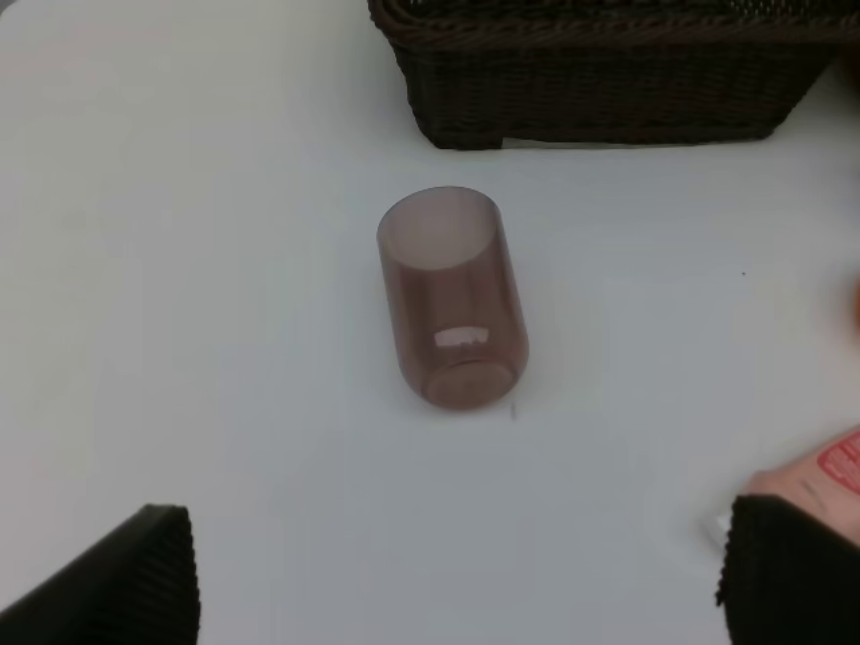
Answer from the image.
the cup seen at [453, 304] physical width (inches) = 2.6
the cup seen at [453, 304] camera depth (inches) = 15.6
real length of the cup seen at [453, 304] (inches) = 4.7
